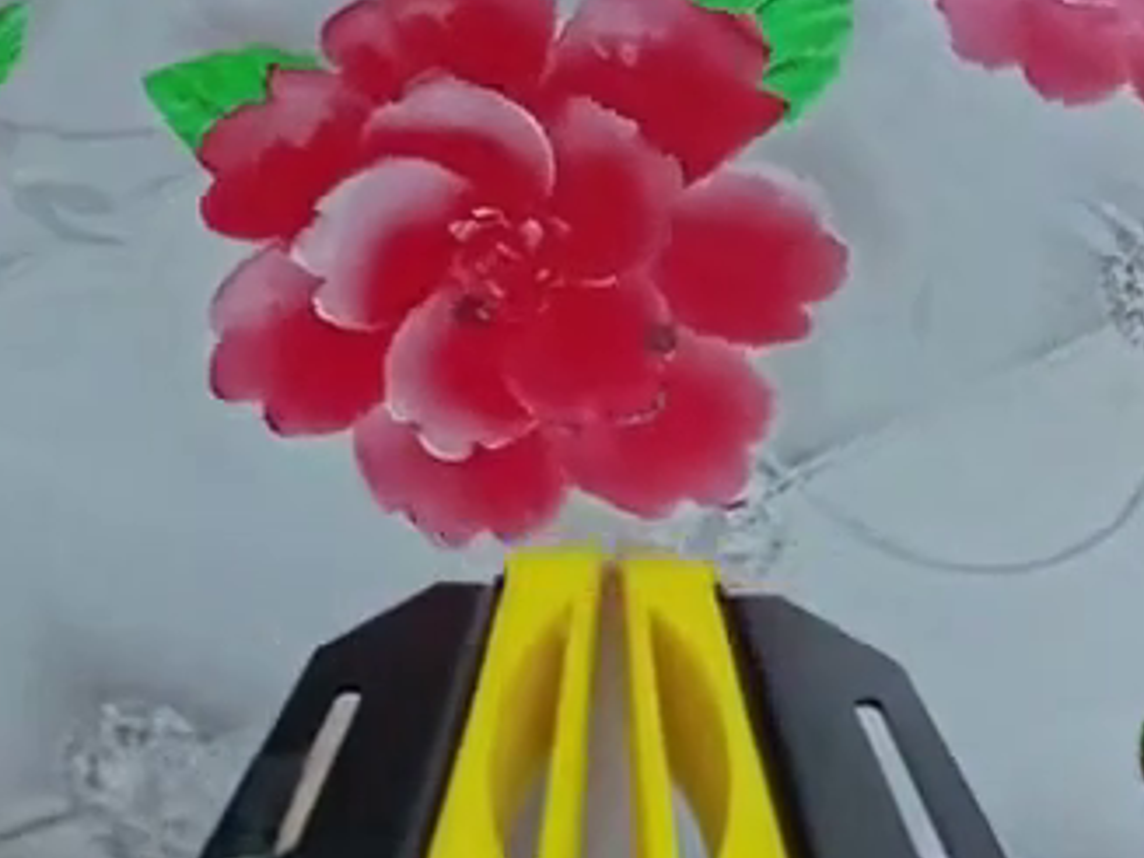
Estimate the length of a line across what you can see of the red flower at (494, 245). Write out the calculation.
True size ≈ 14.0 cm
Opposite edges: (246, 260), (822, 226)
Size in pixels = √((822 − 246)² + (260 − 226)²) = 577 px
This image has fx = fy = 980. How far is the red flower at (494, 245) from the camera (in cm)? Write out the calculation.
Depth = focal length × true size ÷ size in pixels = 980 × 14.0 ÷ 577 = 23.8 cm
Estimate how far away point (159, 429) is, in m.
0.217
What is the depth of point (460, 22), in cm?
22.9
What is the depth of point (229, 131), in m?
0.225
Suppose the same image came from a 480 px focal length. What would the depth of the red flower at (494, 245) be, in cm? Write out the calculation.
Depth = focal length × true size ÷ size in pixels = 480 × 14.0 ÷ 577 = 11.6 cm
